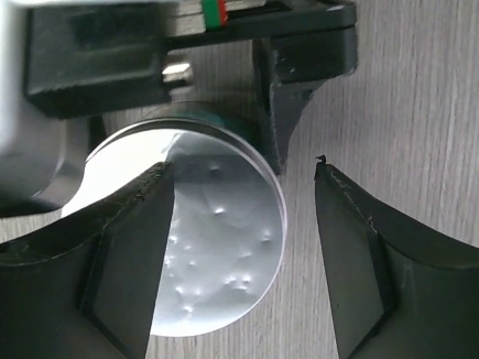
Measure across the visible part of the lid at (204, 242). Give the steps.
Real span ≈ 8.1 cm
Edges: (121, 130), (253, 307)
Span in pixels = sqrt((253 - 121)^2 + (307 - 130)^2) = 221 px
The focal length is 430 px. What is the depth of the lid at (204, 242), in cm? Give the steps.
Distance = focal length * real span / span in pixels = 430 * 8.1 / 221 = 15.8 cm
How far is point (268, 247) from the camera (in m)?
0.155
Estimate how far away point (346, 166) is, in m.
0.222
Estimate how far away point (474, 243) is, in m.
0.233
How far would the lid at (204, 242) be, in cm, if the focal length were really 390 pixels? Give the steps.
Distance = focal length * real span / span in pixels = 390 * 8.1 / 221 = 14.3 cm
